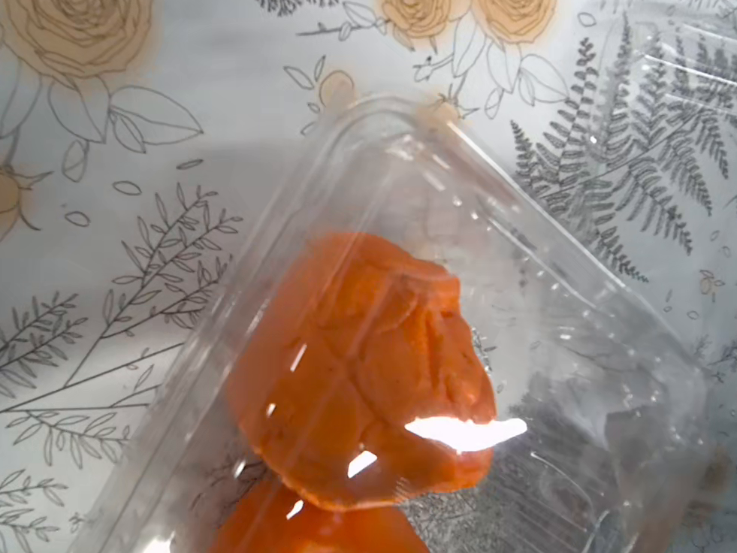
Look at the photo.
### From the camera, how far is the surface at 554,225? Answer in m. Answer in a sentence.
The range from the camera to the surface at 554,225 is 0.211 m.

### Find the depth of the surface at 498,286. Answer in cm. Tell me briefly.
The surface at 498,286 sits 20.1 cm from the camera.

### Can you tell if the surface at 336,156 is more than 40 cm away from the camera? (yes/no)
no

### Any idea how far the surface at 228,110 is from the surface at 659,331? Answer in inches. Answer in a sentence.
The vector from the surface at 228,110 to the surface at 659,331 has a length of 8.2 in.

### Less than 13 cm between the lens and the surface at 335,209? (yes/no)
no

